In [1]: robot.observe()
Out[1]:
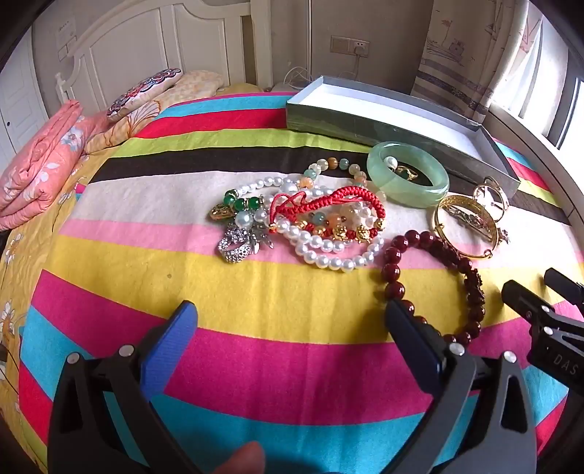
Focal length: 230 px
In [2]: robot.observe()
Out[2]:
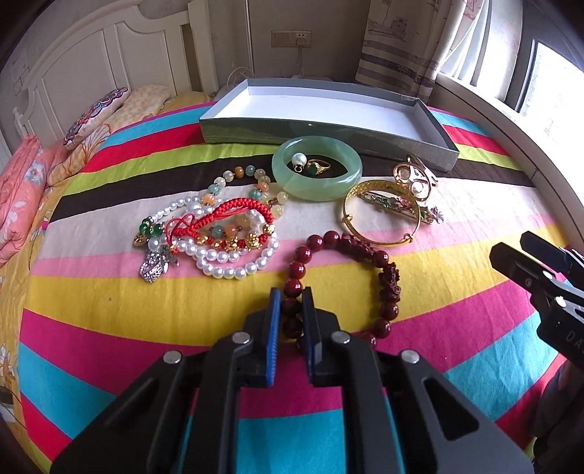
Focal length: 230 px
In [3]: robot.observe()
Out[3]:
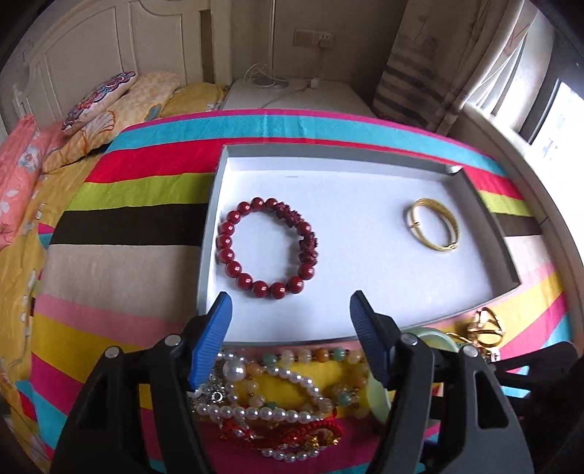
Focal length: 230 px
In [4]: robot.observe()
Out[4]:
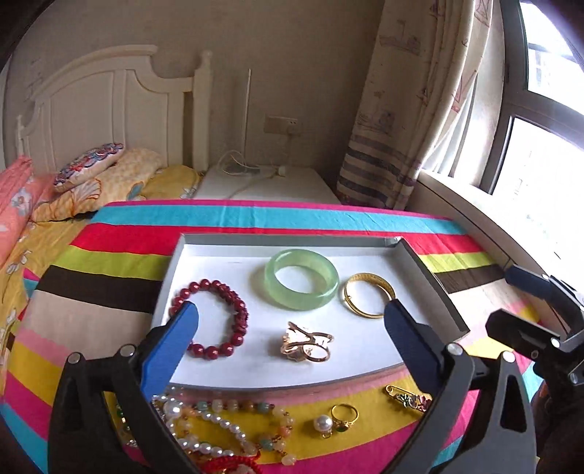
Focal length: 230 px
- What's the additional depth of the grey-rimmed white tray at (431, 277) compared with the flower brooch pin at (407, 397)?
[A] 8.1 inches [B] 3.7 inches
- B
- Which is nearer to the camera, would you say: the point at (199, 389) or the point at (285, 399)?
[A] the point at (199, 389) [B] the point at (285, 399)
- A
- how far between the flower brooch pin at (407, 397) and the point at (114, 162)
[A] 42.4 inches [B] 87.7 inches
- A
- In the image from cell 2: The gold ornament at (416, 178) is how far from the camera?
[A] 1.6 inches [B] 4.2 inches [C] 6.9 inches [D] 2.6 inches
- C
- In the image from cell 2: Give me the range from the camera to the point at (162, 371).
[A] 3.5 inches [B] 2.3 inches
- B
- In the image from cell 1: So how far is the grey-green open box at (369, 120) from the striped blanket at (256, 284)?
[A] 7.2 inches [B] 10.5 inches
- A
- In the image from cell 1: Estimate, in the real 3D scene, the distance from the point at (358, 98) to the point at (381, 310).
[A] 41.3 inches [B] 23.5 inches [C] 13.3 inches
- C
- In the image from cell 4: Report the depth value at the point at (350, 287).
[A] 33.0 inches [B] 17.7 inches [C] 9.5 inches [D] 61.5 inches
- C
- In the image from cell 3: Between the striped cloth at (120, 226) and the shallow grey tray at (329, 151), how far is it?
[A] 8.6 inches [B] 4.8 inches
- A
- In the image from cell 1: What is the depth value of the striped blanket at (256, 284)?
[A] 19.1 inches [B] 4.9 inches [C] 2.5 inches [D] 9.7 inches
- B
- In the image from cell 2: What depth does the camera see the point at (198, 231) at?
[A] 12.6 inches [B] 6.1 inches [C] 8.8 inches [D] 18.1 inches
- B
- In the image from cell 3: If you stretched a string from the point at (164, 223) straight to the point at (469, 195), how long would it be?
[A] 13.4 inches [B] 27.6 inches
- A
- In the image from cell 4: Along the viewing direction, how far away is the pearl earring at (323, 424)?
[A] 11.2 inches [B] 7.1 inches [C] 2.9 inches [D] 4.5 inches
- D
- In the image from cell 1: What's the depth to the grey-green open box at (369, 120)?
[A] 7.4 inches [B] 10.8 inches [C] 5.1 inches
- A
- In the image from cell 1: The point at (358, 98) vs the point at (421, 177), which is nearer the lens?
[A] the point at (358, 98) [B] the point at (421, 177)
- B
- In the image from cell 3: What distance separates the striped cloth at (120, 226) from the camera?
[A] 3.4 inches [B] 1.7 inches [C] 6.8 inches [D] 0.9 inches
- C
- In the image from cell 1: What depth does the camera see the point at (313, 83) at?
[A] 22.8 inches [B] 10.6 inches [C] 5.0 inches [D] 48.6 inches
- B
